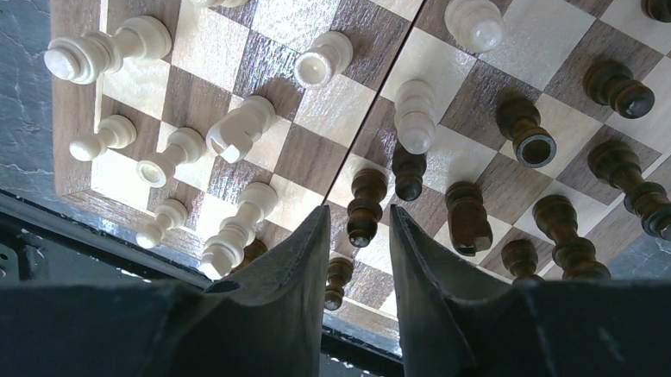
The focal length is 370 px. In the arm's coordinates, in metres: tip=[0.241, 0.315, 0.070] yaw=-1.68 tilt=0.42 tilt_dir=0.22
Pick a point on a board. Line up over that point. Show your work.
Board: pixel (577, 23)
Going straight down, the gripper lands at: (359, 214)
Error right in the image ≈ 0.077 m
Error up in the image ≈ 0.070 m
Image right, in the arm's axes = (cos(yaw), sin(yaw)) = (cos(-1.68), sin(-1.68)) = (-0.109, -0.994)
Image up, in the arm's axes = (-sin(yaw), cos(yaw)) = (0.994, -0.109)
Move = error right × image right + error up × image up = 0.077 × (-0.109, -0.994) + 0.070 × (0.994, -0.109) = (0.061, -0.084) m
Goal = tip + move = (0.241, 0.315) + (0.061, -0.084) = (0.302, 0.231) m
Distance to move = √(0.061² + (-0.084)²) = 0.104 m
Lined up to begin with (within 0.02 m)? 0.104 ≥ 0.02, so no
